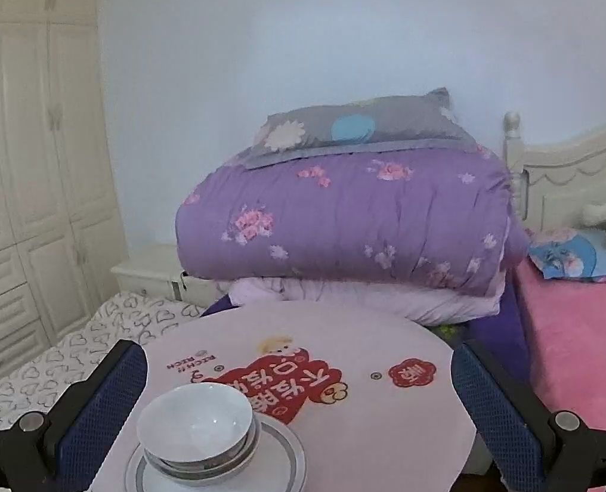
<question>The surface at [244, 79] to the surface at [160, 86], how far in m?</question>
<answer>about 0.54 metres</answer>
<question>Which has more distance from the camera: the surface at [245, 102] or the surface at [528, 283]?</question>
<answer>the surface at [245, 102]</answer>
<question>camera to the surface at [178, 157] distance pls
I need it in m.</question>
<answer>about 1.82 metres</answer>
